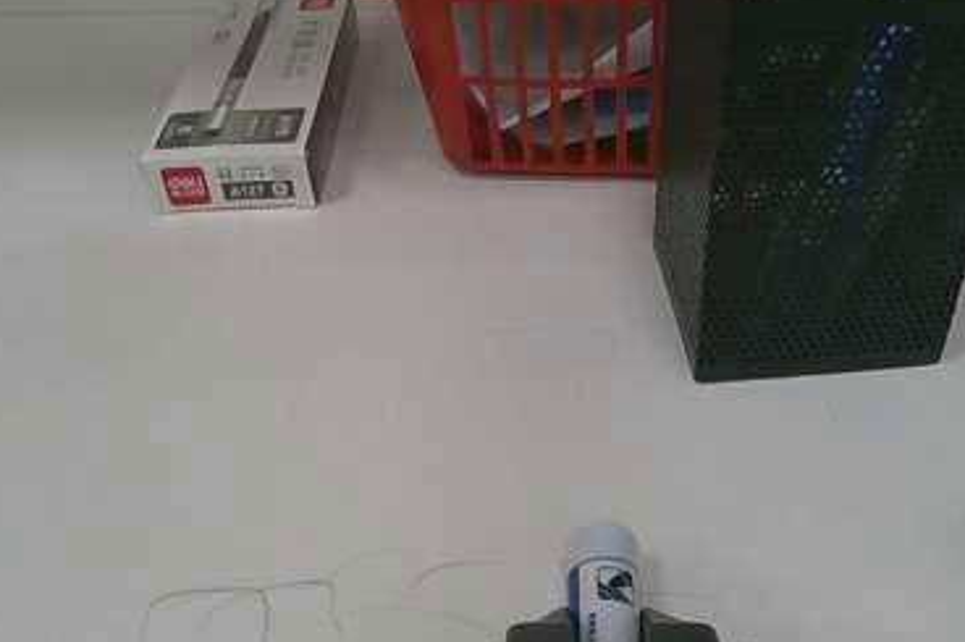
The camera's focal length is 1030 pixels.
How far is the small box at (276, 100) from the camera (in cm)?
37.5
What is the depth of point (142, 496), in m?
0.26
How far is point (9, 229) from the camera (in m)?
0.36
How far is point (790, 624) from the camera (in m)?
0.23
